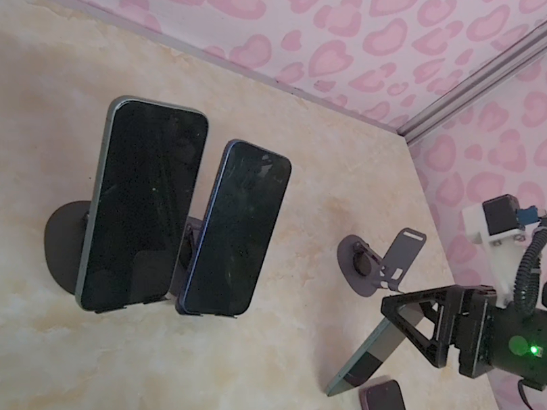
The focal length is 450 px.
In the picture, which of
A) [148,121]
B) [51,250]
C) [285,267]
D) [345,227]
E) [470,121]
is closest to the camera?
[148,121]

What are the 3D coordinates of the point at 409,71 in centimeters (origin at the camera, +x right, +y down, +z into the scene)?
(23.7, -21.3, 76.6)

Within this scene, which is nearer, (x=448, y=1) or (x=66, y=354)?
(x=66, y=354)

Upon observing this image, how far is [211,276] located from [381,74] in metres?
0.496

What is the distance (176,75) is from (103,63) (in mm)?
82

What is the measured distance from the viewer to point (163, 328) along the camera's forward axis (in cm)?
40.7

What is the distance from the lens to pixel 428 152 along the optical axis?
0.907m

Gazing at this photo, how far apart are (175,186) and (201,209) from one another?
0.145m

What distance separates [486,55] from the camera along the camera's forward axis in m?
0.771

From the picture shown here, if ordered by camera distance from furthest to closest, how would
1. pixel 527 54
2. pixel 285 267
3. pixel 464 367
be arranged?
pixel 527 54, pixel 285 267, pixel 464 367

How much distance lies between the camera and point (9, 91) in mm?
421

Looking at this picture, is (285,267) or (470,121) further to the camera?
(470,121)

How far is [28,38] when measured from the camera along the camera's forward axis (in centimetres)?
45.5

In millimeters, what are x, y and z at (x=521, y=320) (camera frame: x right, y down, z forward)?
(203, 89, 339)

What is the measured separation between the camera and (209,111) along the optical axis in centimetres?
56.2

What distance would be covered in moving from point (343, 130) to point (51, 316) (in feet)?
1.678

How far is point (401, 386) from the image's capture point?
1.851 ft

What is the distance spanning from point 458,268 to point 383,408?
42.1 centimetres

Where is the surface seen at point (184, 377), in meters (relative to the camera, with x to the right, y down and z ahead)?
(-0.072, 0.139, 0.399)

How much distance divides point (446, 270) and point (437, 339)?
0.454 meters

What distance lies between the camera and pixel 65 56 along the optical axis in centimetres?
47.2

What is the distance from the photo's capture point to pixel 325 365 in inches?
19.74

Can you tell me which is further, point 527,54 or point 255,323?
point 527,54
